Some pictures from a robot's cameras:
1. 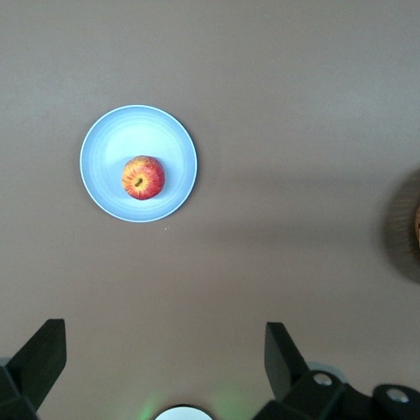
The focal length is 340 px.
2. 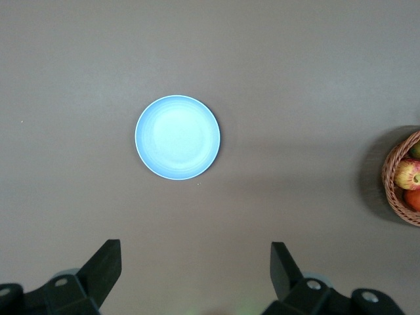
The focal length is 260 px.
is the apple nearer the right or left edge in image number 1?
left
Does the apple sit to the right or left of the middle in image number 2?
right
